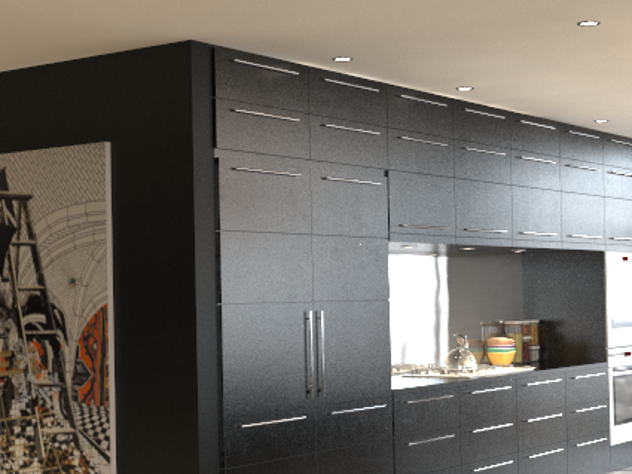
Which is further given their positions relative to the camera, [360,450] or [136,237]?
[360,450]

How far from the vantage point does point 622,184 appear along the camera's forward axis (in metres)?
9.82

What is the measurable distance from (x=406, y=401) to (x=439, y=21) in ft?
7.96

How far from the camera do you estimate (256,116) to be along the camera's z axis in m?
6.35

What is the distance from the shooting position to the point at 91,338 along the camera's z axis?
6.32 metres

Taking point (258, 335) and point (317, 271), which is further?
point (317, 271)

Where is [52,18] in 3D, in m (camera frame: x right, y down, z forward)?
(-1.09, -0.91, 5.58)

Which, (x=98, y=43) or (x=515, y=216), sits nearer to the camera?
(x=98, y=43)

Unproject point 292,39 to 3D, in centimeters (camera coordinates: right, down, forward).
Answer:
(-11, -91, 607)

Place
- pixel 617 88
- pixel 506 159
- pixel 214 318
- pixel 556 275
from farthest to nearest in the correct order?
pixel 556 275 → pixel 506 159 → pixel 617 88 → pixel 214 318

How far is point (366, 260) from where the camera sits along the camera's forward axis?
278 inches

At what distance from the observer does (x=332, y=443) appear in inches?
265

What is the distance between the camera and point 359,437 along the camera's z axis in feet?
22.7

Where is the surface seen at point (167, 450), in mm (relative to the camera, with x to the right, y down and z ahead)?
(-681, 985, 6055)

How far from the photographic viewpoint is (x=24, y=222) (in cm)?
662

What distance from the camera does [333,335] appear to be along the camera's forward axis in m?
6.78

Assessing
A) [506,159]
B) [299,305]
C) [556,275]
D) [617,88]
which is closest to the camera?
[299,305]

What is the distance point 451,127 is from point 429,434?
1832mm

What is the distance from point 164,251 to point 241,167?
1.80ft

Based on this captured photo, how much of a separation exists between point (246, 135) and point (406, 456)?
2.14 metres

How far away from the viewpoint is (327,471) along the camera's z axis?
6.68 m

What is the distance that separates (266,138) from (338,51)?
0.55 meters

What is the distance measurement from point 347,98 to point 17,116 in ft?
5.54
